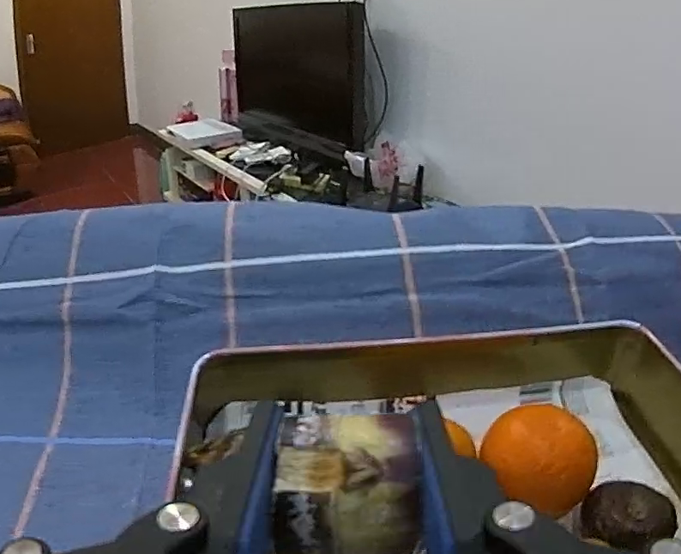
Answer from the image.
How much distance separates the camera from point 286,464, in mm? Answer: Around 101 millimetres.
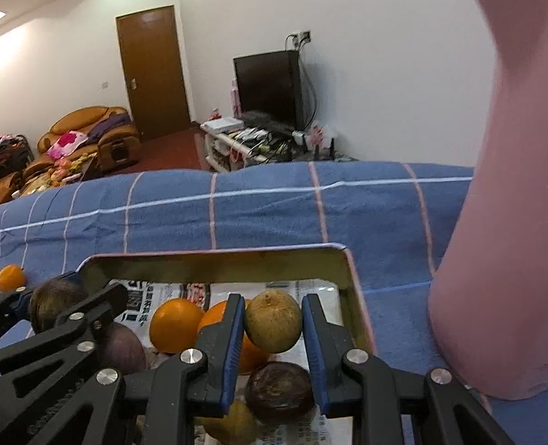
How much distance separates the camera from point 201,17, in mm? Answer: Around 2590 millimetres.
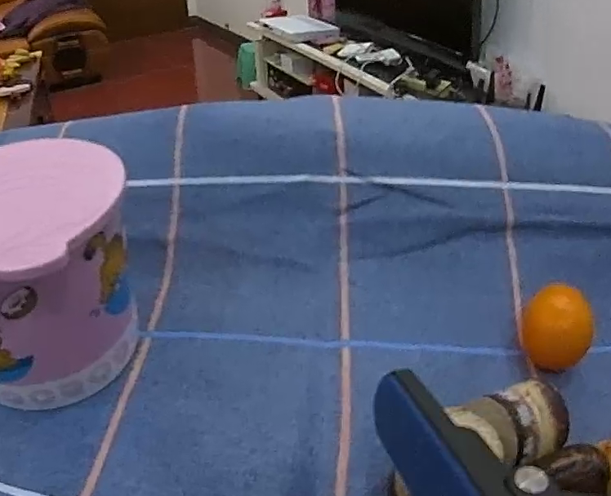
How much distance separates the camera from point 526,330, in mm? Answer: Around 213 millimetres.
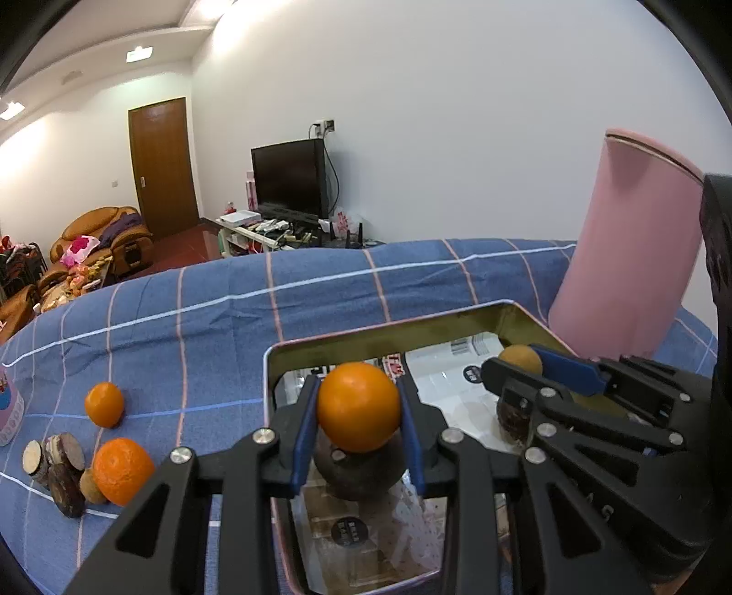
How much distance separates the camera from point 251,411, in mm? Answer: Around 184 millimetres.
